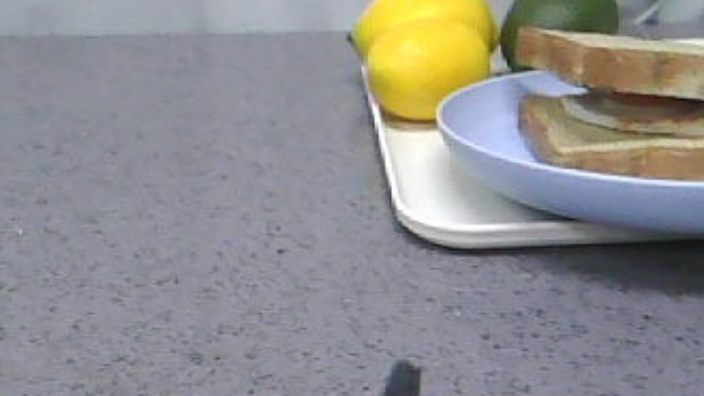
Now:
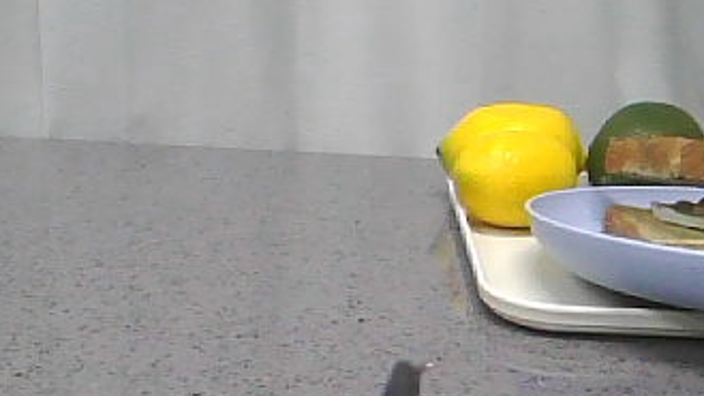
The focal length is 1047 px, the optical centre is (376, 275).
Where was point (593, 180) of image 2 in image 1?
[507, 60]
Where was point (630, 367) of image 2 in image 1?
[541, 284]
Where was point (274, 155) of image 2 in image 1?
[184, 40]
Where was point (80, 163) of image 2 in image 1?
out of view
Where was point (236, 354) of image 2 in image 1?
[157, 304]
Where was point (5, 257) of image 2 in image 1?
out of view
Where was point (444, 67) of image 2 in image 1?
out of view
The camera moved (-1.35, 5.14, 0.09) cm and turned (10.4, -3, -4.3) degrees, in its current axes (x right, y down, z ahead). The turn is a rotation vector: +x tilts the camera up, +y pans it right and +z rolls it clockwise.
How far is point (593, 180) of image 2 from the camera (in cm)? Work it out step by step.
Match in image 1: (507, 60)
Lens distortion: small
Corrected for the turn = (507, 60) rotated by (-10.4, 3, 4.3) degrees = (569, 264)
Disparity in y = 264 - 180 = 84 px
Pixels from centre = 264 - 275 = -11 px
Depth = (focal length * move down - pixels from centre * move ahead) / disparity = (1047 * 5.14 - (-11) * 0.09) / 84 = (5381.58 - (-0.99)) / 84 = 5382.57 / 84 = 64.1 cm
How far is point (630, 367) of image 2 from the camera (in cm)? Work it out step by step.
Match in image 1: (541, 284)
Lens distortion: small
Corrected for the turn = (541, 284) rotated by (-10.4, 3, 4.3) degrees = (593, 492)
Disparity in y = 492 - 367 = 125 px
Pixels from centre = 492 - 275 = 217 px
Depth = (focal length * move down - pixels from centre * move ahead) / disparity = (1047 * 5.14 - 217 * 0.09) / 125 = (5381.58 - 19.53) / 125 = 5362.05 / 125 = 42.9 cm
